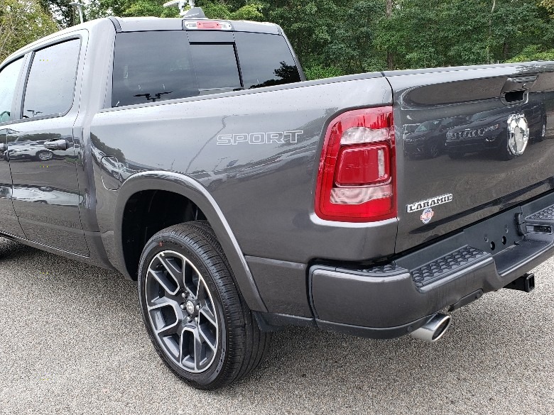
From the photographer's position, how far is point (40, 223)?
354 cm

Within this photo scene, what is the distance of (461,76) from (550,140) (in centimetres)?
89

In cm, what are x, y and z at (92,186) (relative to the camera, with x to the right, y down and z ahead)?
(-107, -12, 296)

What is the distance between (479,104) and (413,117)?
0.45m

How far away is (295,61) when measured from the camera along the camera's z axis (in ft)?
13.2

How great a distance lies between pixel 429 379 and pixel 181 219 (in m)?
1.56

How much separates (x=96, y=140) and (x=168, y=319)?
3.51ft

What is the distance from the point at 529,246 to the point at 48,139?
2804 millimetres

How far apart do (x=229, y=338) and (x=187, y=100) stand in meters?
1.13

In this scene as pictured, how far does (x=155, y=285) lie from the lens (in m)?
2.79

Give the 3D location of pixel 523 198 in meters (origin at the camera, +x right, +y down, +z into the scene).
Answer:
(1.24, -0.04, 2.65)

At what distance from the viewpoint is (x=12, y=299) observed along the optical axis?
3997 millimetres

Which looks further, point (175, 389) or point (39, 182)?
point (39, 182)

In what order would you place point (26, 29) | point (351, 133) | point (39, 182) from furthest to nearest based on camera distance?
point (26, 29)
point (39, 182)
point (351, 133)

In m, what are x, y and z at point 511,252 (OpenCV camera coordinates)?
(1.09, 0.21, 2.47)

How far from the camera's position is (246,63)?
3544 mm

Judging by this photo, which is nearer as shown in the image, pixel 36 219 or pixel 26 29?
pixel 36 219

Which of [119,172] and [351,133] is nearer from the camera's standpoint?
[351,133]

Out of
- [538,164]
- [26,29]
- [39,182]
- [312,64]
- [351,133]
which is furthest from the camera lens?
[312,64]

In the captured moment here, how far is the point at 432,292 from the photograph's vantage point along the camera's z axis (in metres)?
1.96

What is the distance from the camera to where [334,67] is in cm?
3259

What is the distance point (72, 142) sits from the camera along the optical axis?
9.92 ft

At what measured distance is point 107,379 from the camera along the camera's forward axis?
2797 mm
